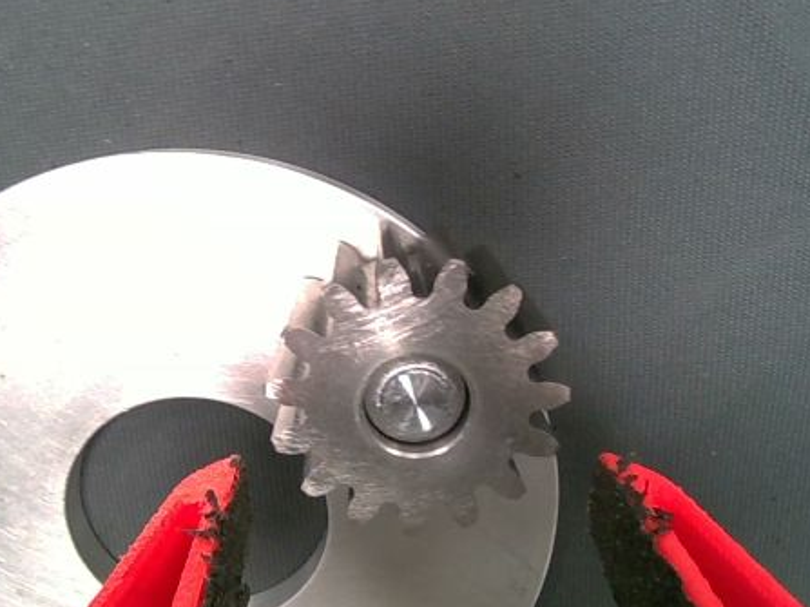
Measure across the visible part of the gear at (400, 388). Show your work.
Actual span ≈ 3.8 cm
Opposite edges: (275, 376), (560, 404)
Span in pixels = sqrt((560 - 275)^2 + (404 - 376)^2) = 286 px
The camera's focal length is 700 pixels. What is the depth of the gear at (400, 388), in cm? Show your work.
Depth = focal length * actual span / span in pixels = 700 * 3.8 / 286 = 9.3 cm
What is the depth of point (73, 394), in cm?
13.1
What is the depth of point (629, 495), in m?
0.085
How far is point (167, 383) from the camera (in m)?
0.130
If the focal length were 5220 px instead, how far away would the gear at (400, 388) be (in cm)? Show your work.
Depth = focal length * actual span / span in pixels = 5220 * 3.8 / 286 = 69.4 cm
